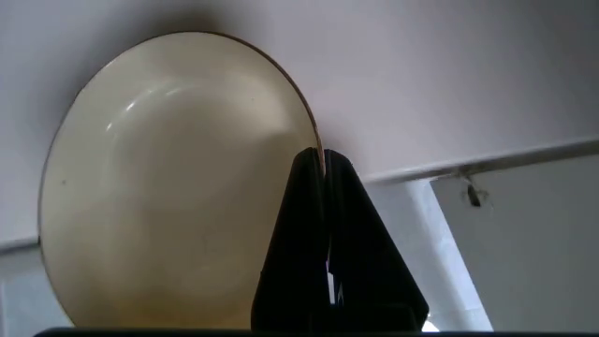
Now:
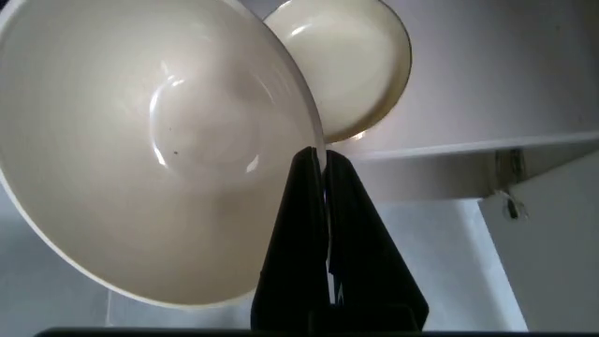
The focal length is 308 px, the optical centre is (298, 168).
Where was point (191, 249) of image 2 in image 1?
out of view
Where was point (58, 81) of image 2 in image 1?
out of view
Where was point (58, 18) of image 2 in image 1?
out of view
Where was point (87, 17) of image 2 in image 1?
out of view
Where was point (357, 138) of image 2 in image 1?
hidden
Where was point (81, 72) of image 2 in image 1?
out of view
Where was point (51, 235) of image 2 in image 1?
out of view
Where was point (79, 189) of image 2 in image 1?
out of view
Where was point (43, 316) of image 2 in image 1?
out of view
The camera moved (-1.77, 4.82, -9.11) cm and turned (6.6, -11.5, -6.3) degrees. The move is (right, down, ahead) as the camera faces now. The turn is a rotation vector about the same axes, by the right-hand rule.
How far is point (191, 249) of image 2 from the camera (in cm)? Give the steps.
Same point in image 1: out of view, so can't triangulate
Depth ≈ 18.2 cm
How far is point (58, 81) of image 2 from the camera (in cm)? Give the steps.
Same point in image 1: out of view, so can't triangulate
Depth ≈ 15.6 cm
